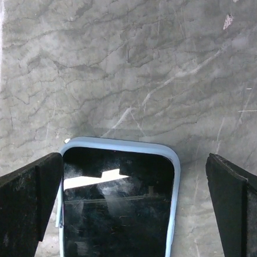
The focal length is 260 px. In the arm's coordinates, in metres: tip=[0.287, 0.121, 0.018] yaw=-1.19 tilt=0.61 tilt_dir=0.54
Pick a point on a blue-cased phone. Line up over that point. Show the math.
Blue-cased phone: pixel (116, 217)
Where the gripper would land: (135, 157)
Offset right in the picture ≈ -0.012 m
Offset up in the picture ≈ -0.041 m
Picture right, in the arm's axes = (cos(yaw), sin(yaw)) = (cos(-1.19), sin(-1.19)) = (0.372, -0.928)
Picture up, in the arm's axes = (-sin(yaw), cos(yaw)) = (0.928, 0.372)
Move = offset right × picture right + offset up × picture up = -0.012 × (0.372, -0.928) + (-0.041) × (0.928, 0.372) = (-0.043, -0.004) m
Goal = tip + move = (0.287, 0.121) + (-0.043, -0.004) = (0.244, 0.117) m
Distance to move = √((-0.043)² + (-0.004)²) = 0.043 m
Lined up to begin with (within 0.02 m)? 0.043 ≥ 0.02, so no
